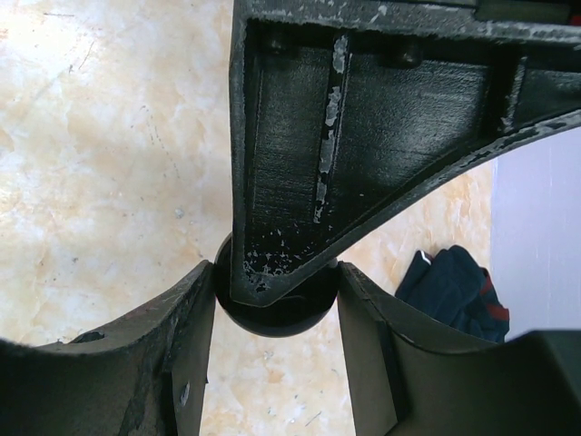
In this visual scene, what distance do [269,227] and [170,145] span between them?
0.826 ft

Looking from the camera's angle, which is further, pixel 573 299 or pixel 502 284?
pixel 502 284

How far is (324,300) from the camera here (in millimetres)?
133

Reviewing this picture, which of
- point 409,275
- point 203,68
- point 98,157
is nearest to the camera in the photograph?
point 98,157

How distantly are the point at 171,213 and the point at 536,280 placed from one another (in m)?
0.559

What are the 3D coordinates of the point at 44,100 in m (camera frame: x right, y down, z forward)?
(-0.188, -0.092, 0.269)

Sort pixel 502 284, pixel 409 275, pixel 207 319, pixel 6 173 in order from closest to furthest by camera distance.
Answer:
pixel 207 319 < pixel 6 173 < pixel 409 275 < pixel 502 284

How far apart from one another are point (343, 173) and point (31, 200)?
0.885ft

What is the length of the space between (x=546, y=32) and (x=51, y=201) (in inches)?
12.17

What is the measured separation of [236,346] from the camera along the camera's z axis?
1.148ft

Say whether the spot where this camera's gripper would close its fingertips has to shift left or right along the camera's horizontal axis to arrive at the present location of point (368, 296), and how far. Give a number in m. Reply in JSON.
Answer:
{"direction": "right", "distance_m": 0.027}

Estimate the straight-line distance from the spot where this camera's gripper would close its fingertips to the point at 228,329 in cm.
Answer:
22.2

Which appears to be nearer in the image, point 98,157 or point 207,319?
point 207,319

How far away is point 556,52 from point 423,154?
1.20 inches

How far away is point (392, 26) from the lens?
0.068 m

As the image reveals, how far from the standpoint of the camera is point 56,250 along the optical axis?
271 mm

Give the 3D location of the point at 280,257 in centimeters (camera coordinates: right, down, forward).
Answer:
(-0.3, 1.1, 10.4)

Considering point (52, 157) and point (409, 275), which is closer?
point (52, 157)

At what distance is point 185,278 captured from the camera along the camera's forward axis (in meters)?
0.122

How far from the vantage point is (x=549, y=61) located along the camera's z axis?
2.71 inches

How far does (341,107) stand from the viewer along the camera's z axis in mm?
86

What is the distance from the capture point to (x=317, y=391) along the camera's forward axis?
0.402 metres

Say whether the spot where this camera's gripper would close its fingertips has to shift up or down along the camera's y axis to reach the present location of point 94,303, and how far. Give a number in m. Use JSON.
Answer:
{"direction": "down", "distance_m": 0.047}

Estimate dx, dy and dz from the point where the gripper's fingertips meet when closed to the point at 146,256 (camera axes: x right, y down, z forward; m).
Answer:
(-0.121, 0.011, 0.158)

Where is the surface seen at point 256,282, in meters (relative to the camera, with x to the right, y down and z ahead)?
(-0.010, 0.019, 0.110)

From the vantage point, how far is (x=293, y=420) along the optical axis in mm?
384

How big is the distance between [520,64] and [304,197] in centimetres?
5.5
